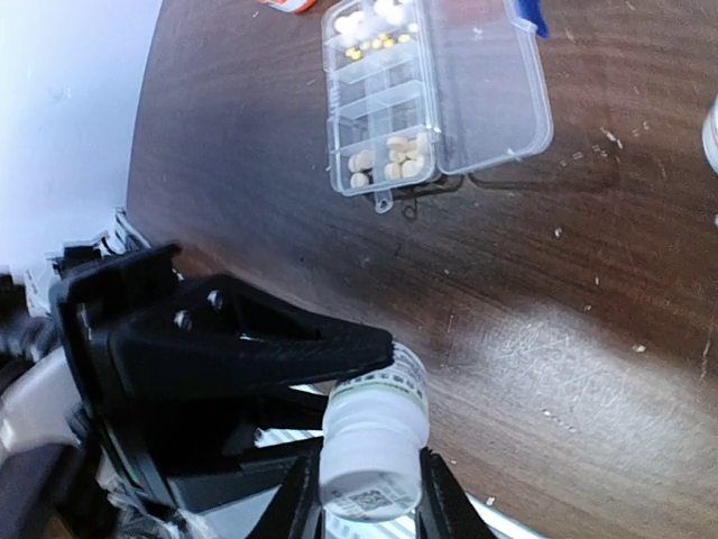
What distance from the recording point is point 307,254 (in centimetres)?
26.3

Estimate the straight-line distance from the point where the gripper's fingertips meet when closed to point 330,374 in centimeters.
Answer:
2.9

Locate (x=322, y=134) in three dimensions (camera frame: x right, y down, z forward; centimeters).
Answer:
(-2.8, -8.9, 24.5)

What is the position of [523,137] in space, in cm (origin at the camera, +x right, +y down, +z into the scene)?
(7.5, -6.1, 16.1)

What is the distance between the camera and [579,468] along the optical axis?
0.492ft

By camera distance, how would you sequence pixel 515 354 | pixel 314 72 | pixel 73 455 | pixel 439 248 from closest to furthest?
pixel 73 455, pixel 515 354, pixel 439 248, pixel 314 72

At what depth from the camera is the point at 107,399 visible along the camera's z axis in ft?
0.313

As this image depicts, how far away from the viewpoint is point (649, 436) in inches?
5.05

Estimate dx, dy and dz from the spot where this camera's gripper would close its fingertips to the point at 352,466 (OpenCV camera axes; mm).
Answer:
(-4, -11, -16)

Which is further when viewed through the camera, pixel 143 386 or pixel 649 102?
pixel 649 102

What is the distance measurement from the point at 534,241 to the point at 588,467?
116 millimetres

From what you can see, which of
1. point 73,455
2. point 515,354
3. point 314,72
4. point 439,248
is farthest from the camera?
point 314,72

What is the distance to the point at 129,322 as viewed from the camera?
3.70 inches

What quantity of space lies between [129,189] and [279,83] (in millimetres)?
444

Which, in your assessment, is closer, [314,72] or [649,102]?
[649,102]

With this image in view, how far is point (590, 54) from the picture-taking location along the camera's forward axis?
0.441 ft

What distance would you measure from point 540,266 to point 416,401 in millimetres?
100

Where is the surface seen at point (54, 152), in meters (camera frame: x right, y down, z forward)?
(-0.545, -0.202, 0.494)

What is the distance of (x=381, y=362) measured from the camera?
106 mm

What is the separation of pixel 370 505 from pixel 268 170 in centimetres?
26.0

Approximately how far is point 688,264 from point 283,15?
12.97 inches

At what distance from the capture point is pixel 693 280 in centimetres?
11.6

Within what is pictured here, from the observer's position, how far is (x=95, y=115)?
52.8 centimetres

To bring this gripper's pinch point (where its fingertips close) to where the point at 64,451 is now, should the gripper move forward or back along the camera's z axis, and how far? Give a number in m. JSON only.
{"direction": "back", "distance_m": 0.019}

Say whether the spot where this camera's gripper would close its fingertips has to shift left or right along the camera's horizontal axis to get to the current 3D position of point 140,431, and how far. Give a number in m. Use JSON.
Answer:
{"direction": "left", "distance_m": 0.071}

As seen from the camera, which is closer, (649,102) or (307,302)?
(649,102)

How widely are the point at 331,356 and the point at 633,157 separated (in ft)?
0.477
